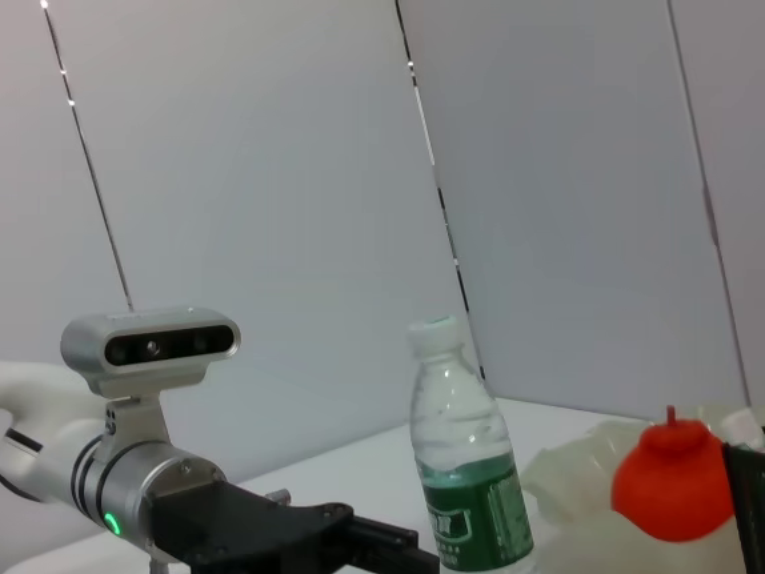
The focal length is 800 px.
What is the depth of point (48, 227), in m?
0.85
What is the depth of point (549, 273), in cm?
86.8
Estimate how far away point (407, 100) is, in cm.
99.3
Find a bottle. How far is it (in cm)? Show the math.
Pixel: (465, 480)
Edge pixels: (418, 476), (513, 455)
Size in pixels = √((513 − 418)² + (476 − 455)²) = 97 px
Real size ≈ 6.0 cm
Distance from the camera = focal length × real size / size in pixels = 800 × 6.0 / 97 = 49.5 cm
